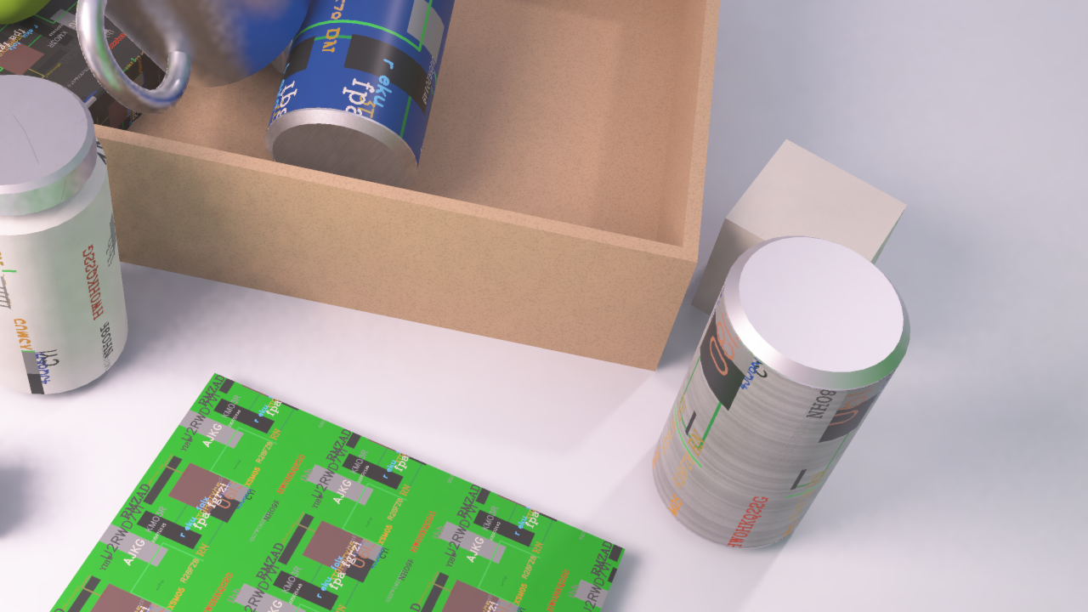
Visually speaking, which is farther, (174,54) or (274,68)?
(274,68)

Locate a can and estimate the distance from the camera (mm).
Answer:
(777,388), 463 mm

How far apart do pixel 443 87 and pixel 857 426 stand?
0.288 meters

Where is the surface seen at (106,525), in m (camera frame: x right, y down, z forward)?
(-0.163, 0.082, 0.514)

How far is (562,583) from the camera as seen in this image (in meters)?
0.519

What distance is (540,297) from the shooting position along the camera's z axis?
56.9 centimetres

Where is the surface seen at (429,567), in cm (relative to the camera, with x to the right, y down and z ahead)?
(-4.3, 9.7, 51.5)

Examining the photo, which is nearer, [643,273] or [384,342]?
[643,273]

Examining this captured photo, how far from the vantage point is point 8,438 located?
53.0 cm

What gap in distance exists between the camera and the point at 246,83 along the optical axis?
659 mm

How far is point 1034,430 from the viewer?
2.003 feet

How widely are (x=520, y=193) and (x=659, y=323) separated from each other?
0.363 ft

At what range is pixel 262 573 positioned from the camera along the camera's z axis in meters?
0.503

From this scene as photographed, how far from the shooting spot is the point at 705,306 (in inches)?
24.35

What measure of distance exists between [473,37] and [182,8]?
19.1 cm

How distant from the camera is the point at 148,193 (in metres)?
0.551

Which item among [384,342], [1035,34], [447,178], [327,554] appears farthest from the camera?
[1035,34]

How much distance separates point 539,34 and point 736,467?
11.71 inches
